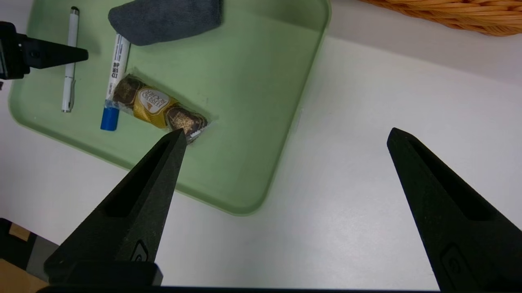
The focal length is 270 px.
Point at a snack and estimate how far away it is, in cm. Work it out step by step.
Location: (140, 100)
Opposite edges: (151, 123), (168, 95)
Apparent size = √((168 − 151)² + (123 − 95)²) = 33 px
Actual size ≈ 3.8 cm
Depth = focal length × actual size / apparent size = 270 × 3.8 / 33 = 31.1 cm
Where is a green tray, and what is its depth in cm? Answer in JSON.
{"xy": [234, 70], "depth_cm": 31.3}
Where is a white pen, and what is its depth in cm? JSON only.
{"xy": [67, 101], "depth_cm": 34.9}
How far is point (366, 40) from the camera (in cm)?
28.7
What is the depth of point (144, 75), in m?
0.334
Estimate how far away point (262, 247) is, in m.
0.310
